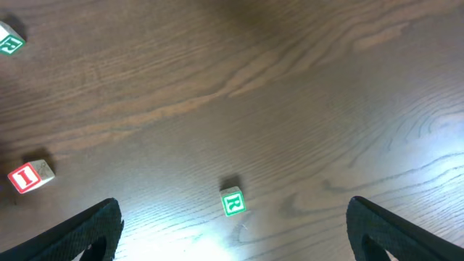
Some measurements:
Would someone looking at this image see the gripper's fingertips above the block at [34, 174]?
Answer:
No.
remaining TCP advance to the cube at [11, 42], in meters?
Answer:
0.255 m more.
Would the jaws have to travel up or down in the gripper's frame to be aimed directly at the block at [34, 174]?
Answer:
The gripper should go down.
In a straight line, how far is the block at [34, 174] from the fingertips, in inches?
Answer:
My estimate: 12.8 in.
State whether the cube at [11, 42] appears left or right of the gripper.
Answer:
I'd say left.
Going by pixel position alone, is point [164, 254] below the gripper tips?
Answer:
Yes.
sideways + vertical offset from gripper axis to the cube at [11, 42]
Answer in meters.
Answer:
Shift 0.290 m to the left and 0.048 m up.
